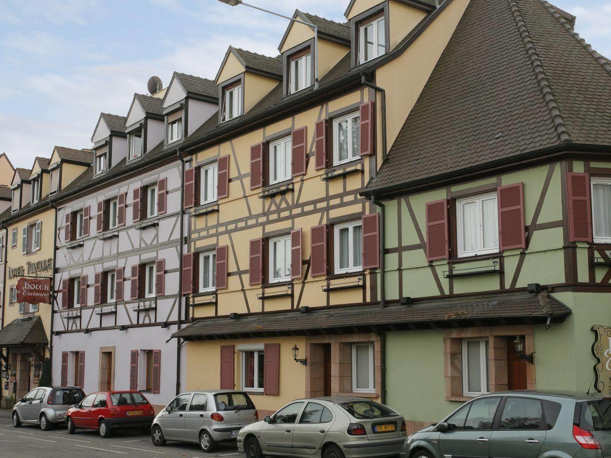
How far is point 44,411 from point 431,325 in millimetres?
15344

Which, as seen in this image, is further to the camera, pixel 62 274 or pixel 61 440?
pixel 62 274

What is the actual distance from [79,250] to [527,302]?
76.3 feet

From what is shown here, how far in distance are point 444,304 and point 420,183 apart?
116 inches

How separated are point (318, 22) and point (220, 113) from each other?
5078 mm

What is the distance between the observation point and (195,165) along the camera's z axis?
26870 mm

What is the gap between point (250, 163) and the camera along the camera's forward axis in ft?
79.0

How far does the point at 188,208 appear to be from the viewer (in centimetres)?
2671

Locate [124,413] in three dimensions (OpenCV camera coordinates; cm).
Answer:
(-545, 555, 2262)

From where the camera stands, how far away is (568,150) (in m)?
15.6

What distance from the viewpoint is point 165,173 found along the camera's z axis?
28399 millimetres

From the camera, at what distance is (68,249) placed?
34453mm

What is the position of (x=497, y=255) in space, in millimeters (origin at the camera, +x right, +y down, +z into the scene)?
(4142, 570, 16609)

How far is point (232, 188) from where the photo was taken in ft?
81.7

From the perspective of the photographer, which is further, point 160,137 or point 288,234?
point 160,137

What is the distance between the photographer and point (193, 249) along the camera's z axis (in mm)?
26327

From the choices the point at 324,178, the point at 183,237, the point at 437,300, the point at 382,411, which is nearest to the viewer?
the point at 382,411

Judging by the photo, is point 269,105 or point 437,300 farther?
point 269,105

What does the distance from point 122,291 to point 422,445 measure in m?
19.7

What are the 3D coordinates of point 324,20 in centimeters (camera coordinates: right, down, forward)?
(58, -651, 2410)

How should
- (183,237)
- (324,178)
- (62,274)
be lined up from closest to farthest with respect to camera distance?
(324,178), (183,237), (62,274)

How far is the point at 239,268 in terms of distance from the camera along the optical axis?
2409 cm

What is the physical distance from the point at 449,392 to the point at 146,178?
1675cm
